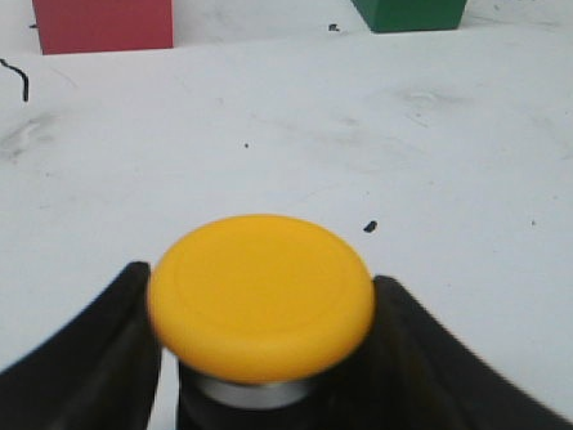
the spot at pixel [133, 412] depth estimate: 0.097 metres.
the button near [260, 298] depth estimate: 0.101 metres.
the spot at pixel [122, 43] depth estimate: 0.284 metres.
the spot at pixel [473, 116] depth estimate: 0.278 metres.
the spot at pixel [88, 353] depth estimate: 0.083 metres.
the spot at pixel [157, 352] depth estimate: 0.114 metres.
